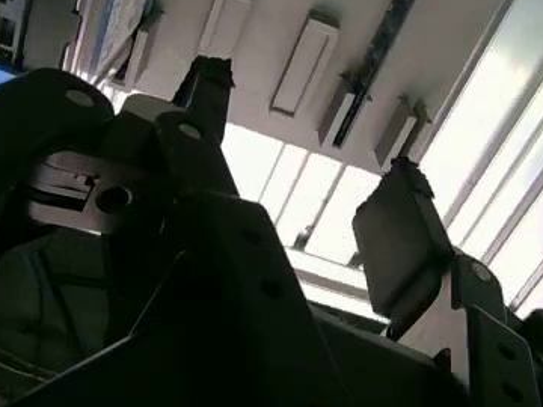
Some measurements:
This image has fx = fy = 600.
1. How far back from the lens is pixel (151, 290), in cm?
~9.7 cm
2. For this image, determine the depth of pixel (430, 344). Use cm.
~10.7 cm
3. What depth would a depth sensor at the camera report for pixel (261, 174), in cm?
~36.3 cm
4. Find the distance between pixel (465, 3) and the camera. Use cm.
~30.1 cm
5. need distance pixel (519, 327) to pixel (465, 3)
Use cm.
~22.8 cm
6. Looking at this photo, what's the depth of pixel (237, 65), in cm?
~31.6 cm
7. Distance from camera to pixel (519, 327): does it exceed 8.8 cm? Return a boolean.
true
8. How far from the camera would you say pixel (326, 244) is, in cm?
~38.9 cm
